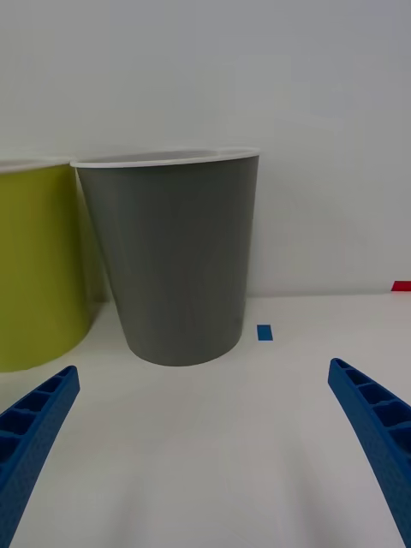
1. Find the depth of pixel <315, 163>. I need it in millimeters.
about 461 mm
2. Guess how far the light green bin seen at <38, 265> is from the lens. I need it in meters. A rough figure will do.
about 0.36 m
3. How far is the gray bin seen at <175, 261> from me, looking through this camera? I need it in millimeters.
about 329 mm
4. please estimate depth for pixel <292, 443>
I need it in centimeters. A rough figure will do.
about 29 cm
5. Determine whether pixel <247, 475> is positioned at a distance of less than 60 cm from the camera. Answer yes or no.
yes
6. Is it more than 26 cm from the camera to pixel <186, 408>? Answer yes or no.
yes
